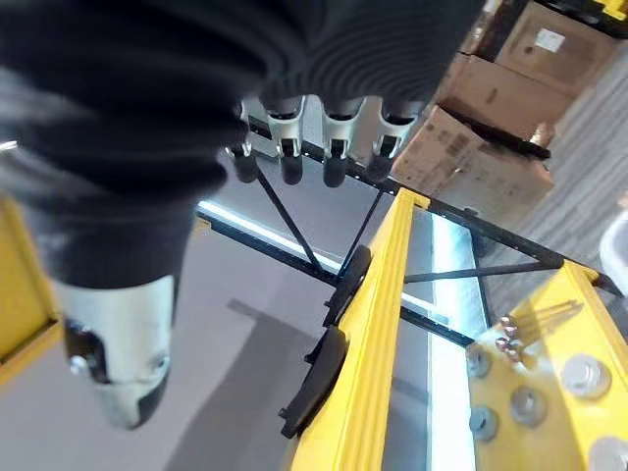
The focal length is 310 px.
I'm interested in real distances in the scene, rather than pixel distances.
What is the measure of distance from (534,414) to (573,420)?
9.8 cm

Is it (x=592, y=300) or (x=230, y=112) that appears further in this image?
(x=592, y=300)

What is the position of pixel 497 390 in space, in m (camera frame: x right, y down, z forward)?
(0.516, 0.365, 0.808)

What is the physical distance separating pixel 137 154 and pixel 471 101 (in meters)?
1.621

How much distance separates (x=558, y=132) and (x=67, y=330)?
1765mm

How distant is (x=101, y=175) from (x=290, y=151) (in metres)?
0.165

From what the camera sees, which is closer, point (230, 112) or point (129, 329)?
point (230, 112)

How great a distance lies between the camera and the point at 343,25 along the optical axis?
0.069 metres

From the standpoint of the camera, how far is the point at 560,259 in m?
0.789

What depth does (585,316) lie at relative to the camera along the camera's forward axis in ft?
2.128

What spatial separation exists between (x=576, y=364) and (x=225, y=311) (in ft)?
3.294

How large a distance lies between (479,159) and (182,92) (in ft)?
4.390

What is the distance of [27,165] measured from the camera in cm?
6.4

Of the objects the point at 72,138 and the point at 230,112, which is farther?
the point at 230,112

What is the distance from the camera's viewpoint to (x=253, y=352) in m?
1.082

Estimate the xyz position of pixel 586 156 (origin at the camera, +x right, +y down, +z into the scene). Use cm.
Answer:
(103.2, -33.8, 111.1)

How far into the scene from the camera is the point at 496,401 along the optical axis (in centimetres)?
79.1

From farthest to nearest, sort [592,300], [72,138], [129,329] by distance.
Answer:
1. [592,300]
2. [129,329]
3. [72,138]

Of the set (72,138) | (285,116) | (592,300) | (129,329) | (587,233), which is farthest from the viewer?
(587,233)

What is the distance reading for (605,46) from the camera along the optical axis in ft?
3.624

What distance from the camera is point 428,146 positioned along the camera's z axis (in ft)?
3.951

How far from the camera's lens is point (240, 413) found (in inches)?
36.12

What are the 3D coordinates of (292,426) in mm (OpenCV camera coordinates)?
(-12, 285, 500)
